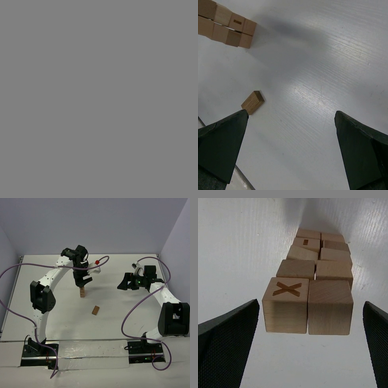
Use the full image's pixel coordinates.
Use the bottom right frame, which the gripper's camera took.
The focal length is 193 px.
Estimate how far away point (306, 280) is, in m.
0.147
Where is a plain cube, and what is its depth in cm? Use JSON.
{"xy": [330, 307], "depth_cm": 12.9}
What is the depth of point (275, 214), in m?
0.243
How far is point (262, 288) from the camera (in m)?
0.301
